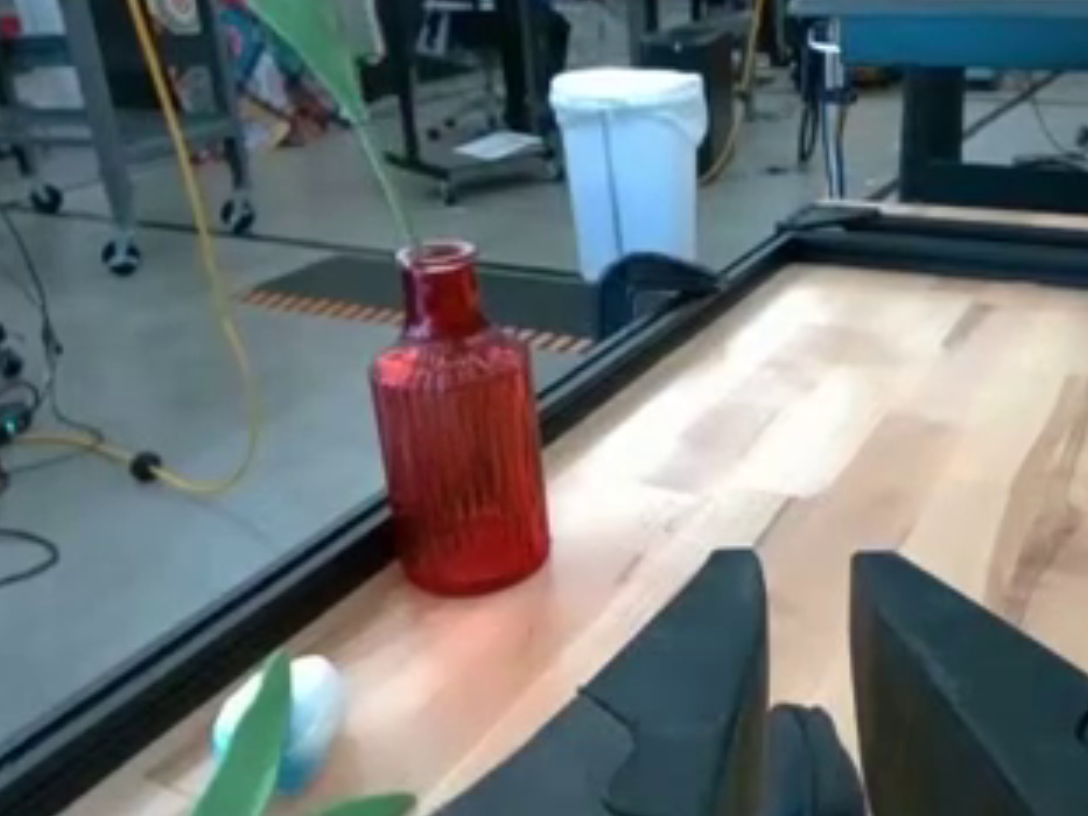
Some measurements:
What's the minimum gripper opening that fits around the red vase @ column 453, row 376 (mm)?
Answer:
58 millimetres
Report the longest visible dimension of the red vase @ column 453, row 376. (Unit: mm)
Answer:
130 millimetres
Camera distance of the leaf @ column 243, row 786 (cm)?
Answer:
30.3 centimetres
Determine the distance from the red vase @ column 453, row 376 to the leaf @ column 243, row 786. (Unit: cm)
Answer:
15.3 centimetres
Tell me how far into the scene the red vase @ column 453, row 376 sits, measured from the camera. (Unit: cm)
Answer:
40.1 centimetres
